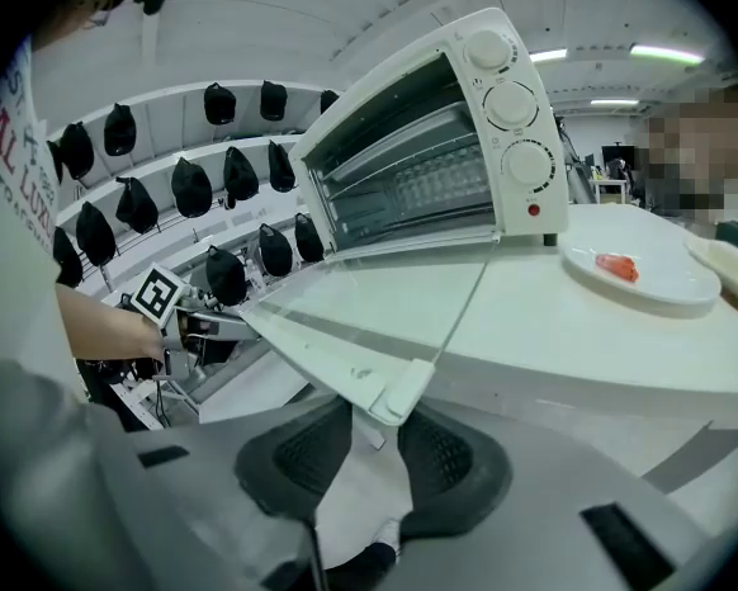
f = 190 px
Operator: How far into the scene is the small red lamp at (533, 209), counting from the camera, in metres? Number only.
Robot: 0.143
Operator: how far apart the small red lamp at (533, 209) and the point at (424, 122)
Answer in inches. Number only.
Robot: 7.0
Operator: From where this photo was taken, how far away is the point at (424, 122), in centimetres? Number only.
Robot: 19.6
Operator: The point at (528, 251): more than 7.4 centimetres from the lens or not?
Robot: yes
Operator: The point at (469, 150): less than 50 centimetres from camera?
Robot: yes
